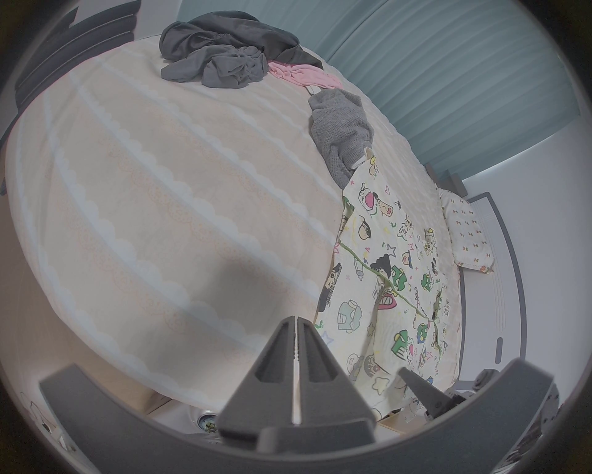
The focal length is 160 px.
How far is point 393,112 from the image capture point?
99.3 centimetres

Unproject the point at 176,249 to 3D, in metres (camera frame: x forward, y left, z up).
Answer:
(0.120, 0.103, -0.011)

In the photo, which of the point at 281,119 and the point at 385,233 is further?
the point at 385,233

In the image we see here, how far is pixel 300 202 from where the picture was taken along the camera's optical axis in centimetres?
21.1

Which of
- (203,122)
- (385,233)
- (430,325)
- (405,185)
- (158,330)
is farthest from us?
(405,185)

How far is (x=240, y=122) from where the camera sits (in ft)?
0.65

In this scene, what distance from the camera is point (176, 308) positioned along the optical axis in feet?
0.35

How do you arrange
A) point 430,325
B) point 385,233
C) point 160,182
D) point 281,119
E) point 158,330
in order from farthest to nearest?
point 430,325 → point 385,233 → point 281,119 → point 160,182 → point 158,330

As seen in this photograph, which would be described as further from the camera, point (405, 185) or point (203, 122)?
point (405, 185)

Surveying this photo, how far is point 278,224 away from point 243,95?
25.2 centimetres

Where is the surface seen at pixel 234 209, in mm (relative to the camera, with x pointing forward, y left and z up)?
(160, 63, 29)

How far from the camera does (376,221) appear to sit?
27.7 cm

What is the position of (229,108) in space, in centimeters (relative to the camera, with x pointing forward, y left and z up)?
(19.6, 10.1, 19.8)

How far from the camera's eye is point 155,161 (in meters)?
0.12

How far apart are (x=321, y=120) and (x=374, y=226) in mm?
215

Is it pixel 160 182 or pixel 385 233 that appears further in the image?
pixel 385 233

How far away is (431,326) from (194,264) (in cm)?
55.5

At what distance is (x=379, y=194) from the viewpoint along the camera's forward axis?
1.028 ft

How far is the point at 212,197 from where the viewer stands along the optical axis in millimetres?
151

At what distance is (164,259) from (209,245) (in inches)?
1.67

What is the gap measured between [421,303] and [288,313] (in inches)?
14.69

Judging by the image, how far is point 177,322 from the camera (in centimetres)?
10.4

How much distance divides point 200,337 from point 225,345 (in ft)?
0.07
